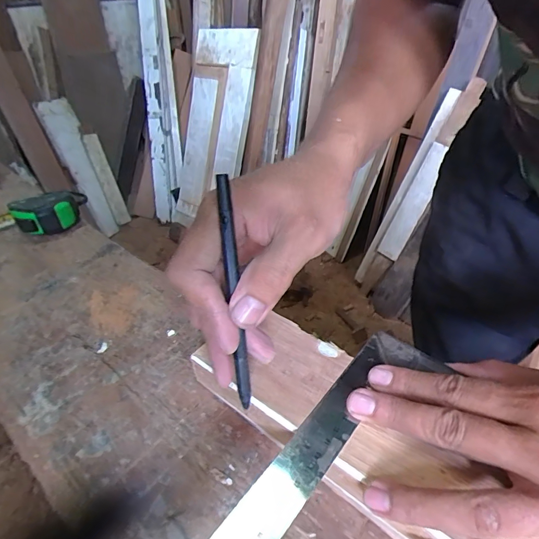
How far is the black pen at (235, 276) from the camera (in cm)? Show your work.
Edges: (221, 174), (245, 409)
Physical span across the line of sight ≈ 13.0 cm
Apparent span = √((245 − 221)² + (409 − 174)²) = 236 px
Focal length ≈ 390 px
Depth = focal length × physical span / apparent span = 390 × 13.0 / 236 = 21.5 cm
